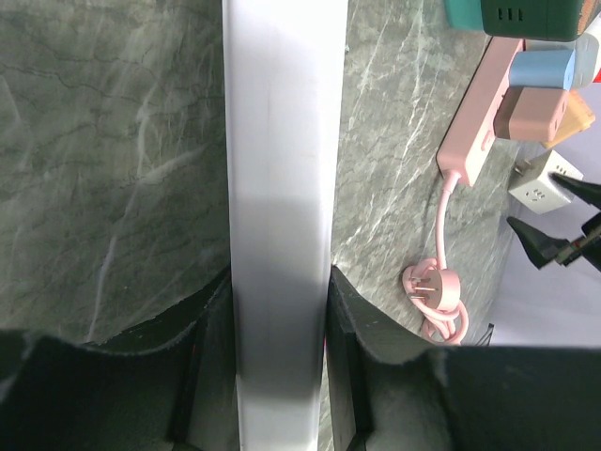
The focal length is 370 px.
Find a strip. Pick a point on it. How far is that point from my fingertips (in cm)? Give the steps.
Where the fingertips would meet: at (284, 271), depth ≈ 14.9 cm
Strip: at (282, 188), depth ≈ 9.6 cm
Ahead = object depth - fingertip depth = 9.6 - 14.9 = -5.3 cm
Right of the fingertips ≈ 0.1 cm
Down from the fingertips ≈ -2.8 cm
Straight-line distance = √(ahead² + right² + down²) = √((-5.3)² + 0.1² + (-2.8)²) = 6.0 cm
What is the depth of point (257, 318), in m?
0.111
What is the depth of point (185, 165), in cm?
14.4
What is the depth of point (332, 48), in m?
0.085
